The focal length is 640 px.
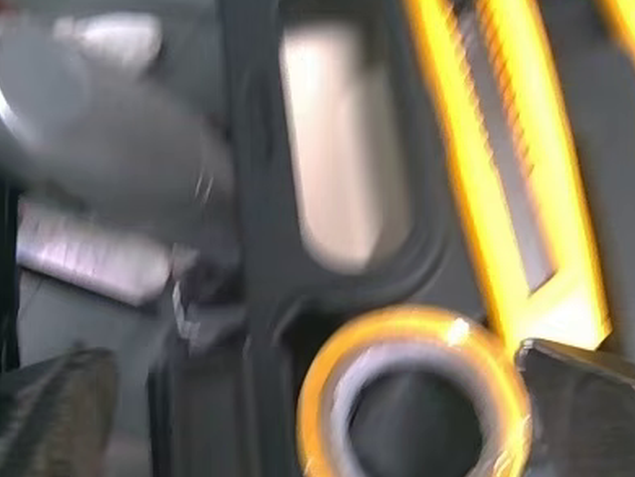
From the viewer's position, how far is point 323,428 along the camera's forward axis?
0.14 metres

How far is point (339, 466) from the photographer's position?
0.443 ft

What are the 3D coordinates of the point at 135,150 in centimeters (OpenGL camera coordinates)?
(-11.0, 5.2, -38.6)

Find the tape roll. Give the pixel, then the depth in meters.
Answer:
[409,424], 0.143 meters

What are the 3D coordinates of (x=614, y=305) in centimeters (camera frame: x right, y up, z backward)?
(6.8, -1.6, -15.0)

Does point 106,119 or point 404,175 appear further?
point 106,119

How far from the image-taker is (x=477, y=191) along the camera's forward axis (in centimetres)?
15.9

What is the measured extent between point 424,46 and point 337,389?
0.09 metres

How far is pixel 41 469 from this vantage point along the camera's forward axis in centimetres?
6.3

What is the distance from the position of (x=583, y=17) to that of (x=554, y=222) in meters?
0.06

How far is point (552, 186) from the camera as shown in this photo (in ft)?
0.52

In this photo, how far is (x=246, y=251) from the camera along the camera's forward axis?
151mm

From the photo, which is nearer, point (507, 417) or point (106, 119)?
point (507, 417)

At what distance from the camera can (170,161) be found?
426 millimetres

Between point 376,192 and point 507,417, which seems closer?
point 507,417

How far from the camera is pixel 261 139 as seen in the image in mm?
163

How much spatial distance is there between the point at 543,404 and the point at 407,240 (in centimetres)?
6.8

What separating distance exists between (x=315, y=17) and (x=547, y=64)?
0.208 ft
